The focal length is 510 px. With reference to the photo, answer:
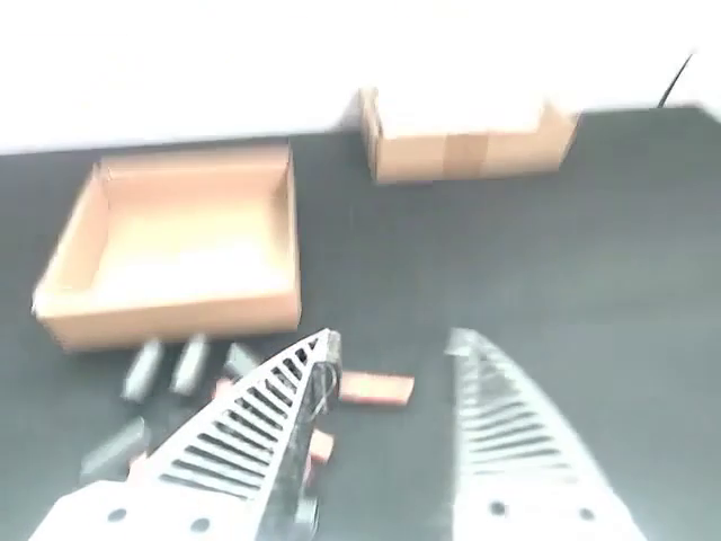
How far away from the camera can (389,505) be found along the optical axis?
27.4 centimetres

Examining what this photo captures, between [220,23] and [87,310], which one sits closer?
[87,310]

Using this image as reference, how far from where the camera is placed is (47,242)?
430mm

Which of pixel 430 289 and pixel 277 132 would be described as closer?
pixel 430 289

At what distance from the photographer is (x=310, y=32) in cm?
49.7

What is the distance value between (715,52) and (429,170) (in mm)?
398

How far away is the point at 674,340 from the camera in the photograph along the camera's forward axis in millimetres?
346

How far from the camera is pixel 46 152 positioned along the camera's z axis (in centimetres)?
54.1

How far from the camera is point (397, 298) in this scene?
37.7 cm

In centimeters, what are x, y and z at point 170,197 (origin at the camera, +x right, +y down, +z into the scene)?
(-15.9, -5.6, 44.1)

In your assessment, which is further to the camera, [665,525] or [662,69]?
[662,69]

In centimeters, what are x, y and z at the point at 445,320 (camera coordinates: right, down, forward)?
(6.4, 4.1, 36.2)

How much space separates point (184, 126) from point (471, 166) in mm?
304

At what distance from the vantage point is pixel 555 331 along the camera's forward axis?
35.3cm

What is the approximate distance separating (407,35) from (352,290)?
289mm

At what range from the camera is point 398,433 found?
30.2cm

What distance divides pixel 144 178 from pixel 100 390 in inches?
7.08

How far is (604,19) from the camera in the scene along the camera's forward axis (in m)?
0.55

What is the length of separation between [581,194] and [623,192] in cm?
3.8

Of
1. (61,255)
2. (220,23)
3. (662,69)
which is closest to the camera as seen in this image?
(61,255)

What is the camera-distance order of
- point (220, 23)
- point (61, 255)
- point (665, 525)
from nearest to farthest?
1. point (665, 525)
2. point (61, 255)
3. point (220, 23)

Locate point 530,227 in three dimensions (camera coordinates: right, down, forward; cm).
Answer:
(14.7, -3.0, 43.2)

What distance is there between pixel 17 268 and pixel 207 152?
213mm
